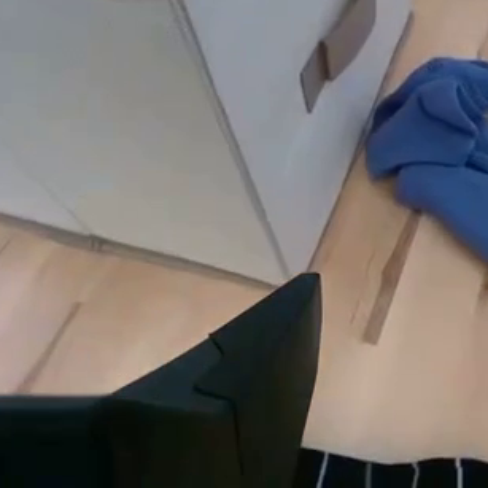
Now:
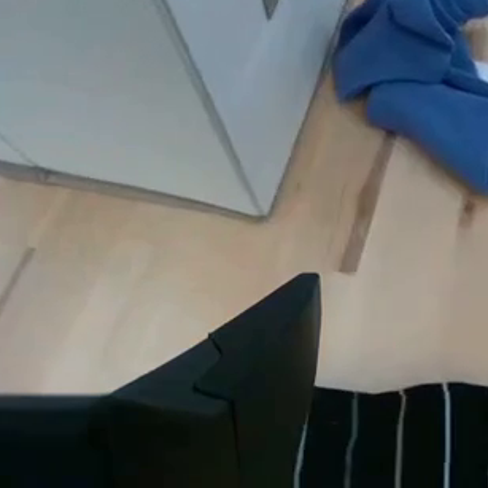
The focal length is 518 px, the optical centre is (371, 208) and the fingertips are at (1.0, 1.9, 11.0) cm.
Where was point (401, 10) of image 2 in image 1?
[429, 99]
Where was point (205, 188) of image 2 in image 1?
[241, 258]
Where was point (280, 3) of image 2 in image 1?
[319, 98]
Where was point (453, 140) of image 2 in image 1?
[475, 219]
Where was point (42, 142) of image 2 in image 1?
[97, 208]
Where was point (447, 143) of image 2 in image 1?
[469, 222]
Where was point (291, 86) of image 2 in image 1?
[326, 168]
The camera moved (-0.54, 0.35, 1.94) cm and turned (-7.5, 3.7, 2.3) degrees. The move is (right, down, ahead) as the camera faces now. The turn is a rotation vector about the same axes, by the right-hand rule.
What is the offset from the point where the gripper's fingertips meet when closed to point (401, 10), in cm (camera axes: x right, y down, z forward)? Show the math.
Match in image 1: (429, 99)
Lens distortion: small, but the point shifts too little to triangulate reliably
Depth by eye ≈ 30.6 cm
Right of the camera = (x − centre x) × depth ÷ focal length = (401 − 371) × 30.6 ÷ 518 = 1.8 cm
Down from the camera = (y − centre y) × depth ÷ focal length = (10 − 208) × 30.6 ÷ 518 = -11.7 cm
Offset = (right, down, depth) − fingertips = (1.8, -11.7, 30.6) − (1.0, 1.9, 11.0) = (0.8, -13.6, 19.6) cm
Between the fingers? no
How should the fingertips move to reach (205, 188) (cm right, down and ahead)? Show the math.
Match in image 1: (241, 258)
Lens distortion: small
Without the rotation = (241, 258) rotated by (7.5, -3.7, -2.3) degrees = (206, 196)
Parallax in y = 196 − 188 = 8 px, too small to triangulate
Depth by eye ≈ 27.2 cm
Right of the camera = (x − centre x) × depth ÷ focal length = (205 − 371) × 27.2 ÷ 518 = -8.7 cm
Down from the camera = (y − centre y) × depth ÷ focal length = (188 − 208) × 27.2 ÷ 518 = -1.1 cm
Offset = (right, down, depth) − fingertips = (-8.7, -1.1, 27.2) − (1.0, 1.9, 11.0) = (-9.7, -3.0, 16.2) cm
Between the fingers? no
